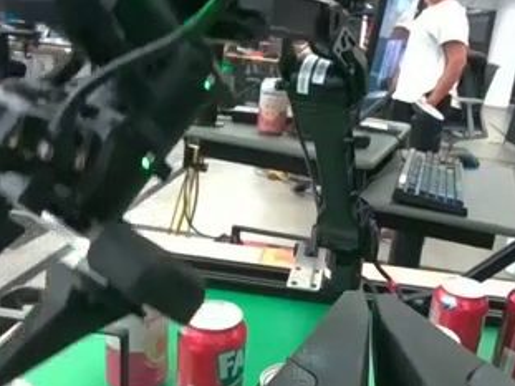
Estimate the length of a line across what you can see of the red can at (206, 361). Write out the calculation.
Real size ≈ 6.1 cm
Endpoints: (178, 361), (244, 361)
Apparent size = 244 - 178 = 66 px
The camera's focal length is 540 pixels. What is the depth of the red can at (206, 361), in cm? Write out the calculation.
Depth = focal length · real size / apparent size = 540 · 6.1 / 66 = 49.9 cm
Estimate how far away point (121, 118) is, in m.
0.276
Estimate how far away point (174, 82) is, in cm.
29.4
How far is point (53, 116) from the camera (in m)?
0.241
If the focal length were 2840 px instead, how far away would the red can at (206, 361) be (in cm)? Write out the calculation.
Depth = focal length · real size / apparent size = 2840 · 6.1 / 66 = 262.5 cm
